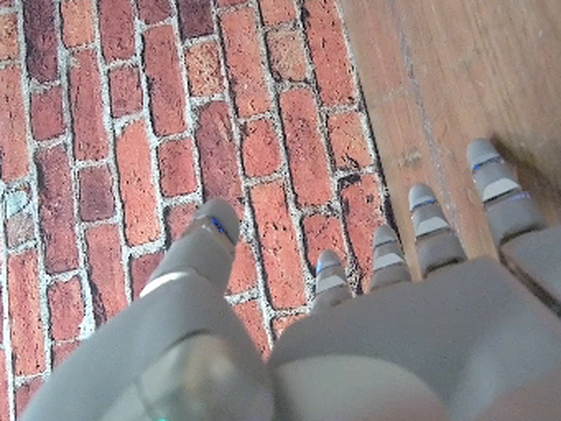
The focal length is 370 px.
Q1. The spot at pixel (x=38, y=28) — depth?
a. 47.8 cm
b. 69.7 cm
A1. b

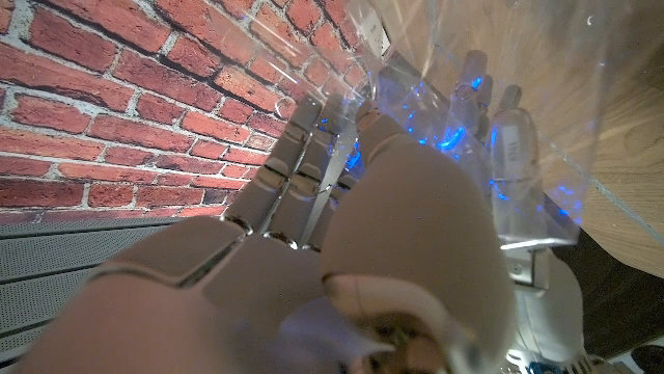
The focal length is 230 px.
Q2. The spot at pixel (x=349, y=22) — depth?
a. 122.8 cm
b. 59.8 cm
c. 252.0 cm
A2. b

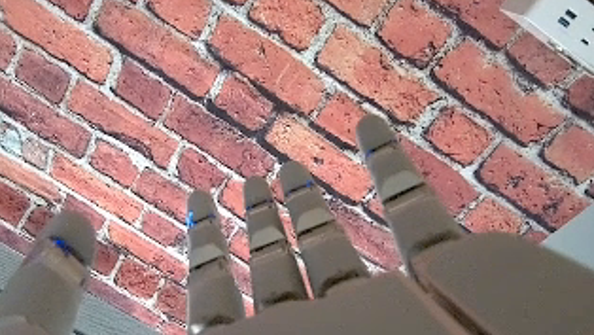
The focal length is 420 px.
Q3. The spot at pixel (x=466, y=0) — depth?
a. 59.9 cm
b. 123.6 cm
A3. a

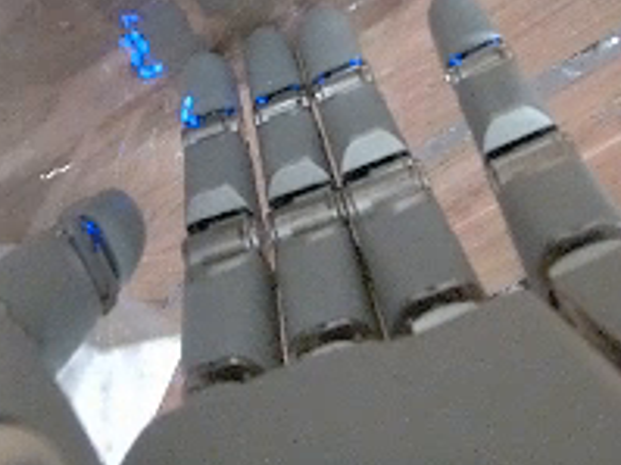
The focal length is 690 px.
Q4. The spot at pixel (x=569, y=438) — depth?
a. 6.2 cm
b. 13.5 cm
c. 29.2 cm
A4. a

